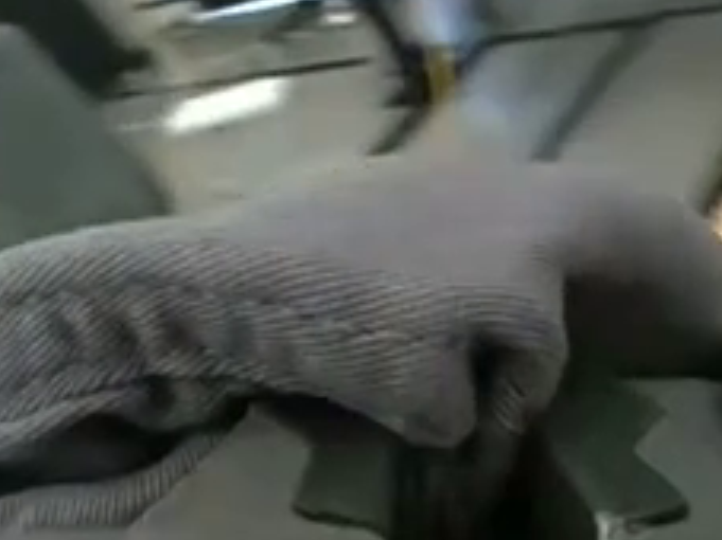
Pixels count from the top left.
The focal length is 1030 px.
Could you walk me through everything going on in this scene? A piece of grey ribbed fabric is bunched and draped across the middle of the view, with dark green gripper parts visible at the bottom. Behind it is a blurry, pale indoor background with some dark lines and a bright patch of light.
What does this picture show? It shows a close-up of a folded, grey textured cloth item near a gripper, with a blurred room behind it.
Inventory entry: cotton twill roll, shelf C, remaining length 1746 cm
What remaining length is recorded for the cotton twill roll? The recorded remaining length is 1746 cm.
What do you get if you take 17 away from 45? You get 28.
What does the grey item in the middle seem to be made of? It seems to be made of a soft fabric with a ribbed or twill-like texture.
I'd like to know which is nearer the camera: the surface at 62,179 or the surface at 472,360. The surface at 472,360
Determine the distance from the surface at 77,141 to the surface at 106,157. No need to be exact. Around 0.06 metres
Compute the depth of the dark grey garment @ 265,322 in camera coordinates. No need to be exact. Around 0.09 metres
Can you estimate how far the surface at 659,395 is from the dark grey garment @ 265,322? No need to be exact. Around 0.03 metres
